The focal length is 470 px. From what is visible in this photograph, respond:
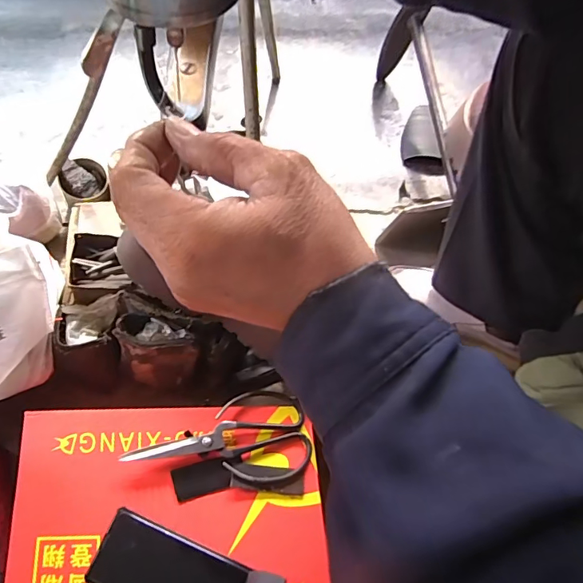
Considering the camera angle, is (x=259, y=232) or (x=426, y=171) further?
(x=426, y=171)

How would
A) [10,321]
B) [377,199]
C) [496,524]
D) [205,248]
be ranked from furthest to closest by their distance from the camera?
1. [377,199]
2. [10,321]
3. [205,248]
4. [496,524]

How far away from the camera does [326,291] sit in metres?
0.210

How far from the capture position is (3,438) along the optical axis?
1.759 ft

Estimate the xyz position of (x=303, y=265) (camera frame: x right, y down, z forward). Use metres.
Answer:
(0.003, -0.010, 0.208)

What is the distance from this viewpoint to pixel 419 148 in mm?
880

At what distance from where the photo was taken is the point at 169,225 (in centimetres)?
19.7

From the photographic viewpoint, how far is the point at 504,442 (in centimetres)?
17.5

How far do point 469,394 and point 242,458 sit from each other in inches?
13.22

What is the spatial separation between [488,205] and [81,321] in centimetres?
49.2

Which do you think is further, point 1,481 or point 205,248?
point 1,481

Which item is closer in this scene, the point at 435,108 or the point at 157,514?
the point at 157,514

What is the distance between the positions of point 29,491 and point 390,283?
42.3cm

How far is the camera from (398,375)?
0.651 feet

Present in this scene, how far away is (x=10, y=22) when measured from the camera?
0.932m

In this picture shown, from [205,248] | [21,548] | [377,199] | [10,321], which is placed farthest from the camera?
[377,199]

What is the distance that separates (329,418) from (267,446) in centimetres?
30.2

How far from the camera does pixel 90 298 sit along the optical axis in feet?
1.875

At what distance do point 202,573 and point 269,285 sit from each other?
35.5cm

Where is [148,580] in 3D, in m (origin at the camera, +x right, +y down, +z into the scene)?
(-0.137, 0.280, 0.403)

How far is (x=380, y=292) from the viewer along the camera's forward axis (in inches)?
8.41

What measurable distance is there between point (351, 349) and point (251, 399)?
0.331 metres

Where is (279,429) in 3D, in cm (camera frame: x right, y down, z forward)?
(-1.5, 15.2, 49.9)
